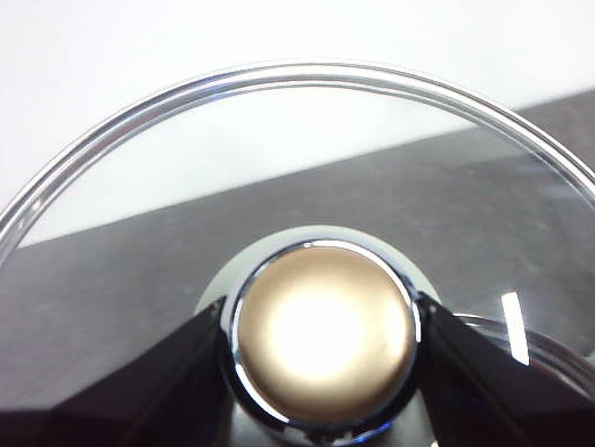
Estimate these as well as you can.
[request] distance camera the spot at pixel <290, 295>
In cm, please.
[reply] 10.0 centimeters
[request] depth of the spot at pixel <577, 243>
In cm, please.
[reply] 64.1 centimeters
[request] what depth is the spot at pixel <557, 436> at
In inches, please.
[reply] 2.5 inches
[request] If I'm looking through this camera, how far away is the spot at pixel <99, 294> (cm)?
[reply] 70.1 centimeters
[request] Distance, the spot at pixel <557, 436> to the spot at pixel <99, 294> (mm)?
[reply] 704 millimeters
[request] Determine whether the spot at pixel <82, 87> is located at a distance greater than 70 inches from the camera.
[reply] No
